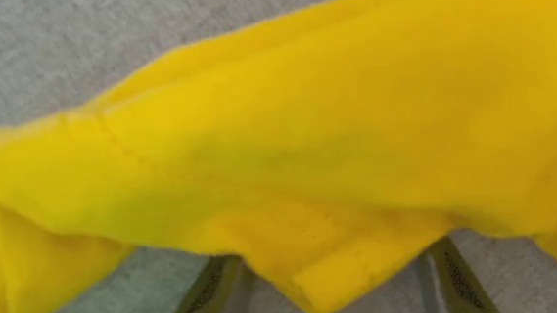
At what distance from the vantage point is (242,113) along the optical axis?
71 mm

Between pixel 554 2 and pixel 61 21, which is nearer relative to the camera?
pixel 554 2

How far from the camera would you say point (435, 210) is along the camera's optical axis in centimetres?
8.3

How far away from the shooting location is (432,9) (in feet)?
0.228

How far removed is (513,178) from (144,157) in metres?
0.060

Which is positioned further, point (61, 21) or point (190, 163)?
point (61, 21)

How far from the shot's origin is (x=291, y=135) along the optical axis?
72 millimetres

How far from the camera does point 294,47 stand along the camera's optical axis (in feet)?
0.236

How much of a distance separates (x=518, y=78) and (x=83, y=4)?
8.7cm

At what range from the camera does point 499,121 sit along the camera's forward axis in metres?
0.073

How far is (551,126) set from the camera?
0.073 metres

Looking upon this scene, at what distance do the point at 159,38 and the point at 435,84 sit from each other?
60 millimetres

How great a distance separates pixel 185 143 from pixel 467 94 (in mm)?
43

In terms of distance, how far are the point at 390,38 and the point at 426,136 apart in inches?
0.64

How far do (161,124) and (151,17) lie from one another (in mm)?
42

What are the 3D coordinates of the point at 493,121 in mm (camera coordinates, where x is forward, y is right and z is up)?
(73, 34, 6)

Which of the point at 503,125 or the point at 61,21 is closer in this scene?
the point at 503,125

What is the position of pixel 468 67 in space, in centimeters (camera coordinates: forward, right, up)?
(7.0, 2.9, 1.4)

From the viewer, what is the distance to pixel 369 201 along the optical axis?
81 millimetres

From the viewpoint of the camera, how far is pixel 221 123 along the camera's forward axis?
0.072 meters

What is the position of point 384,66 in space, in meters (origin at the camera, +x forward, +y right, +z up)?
(0.070, 0.015, 0.013)
